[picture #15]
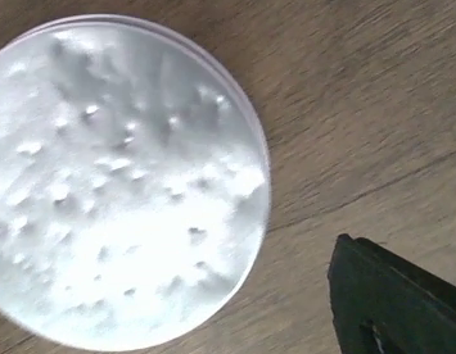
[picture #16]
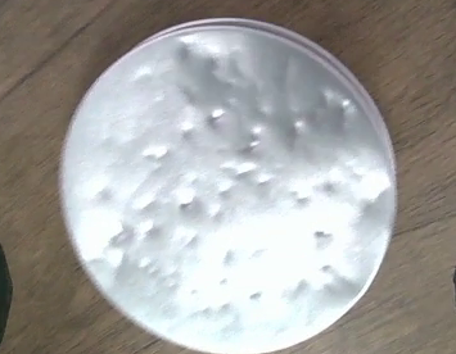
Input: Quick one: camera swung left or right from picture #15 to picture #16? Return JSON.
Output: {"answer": "left"}
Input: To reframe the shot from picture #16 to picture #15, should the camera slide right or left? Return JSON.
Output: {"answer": "right"}
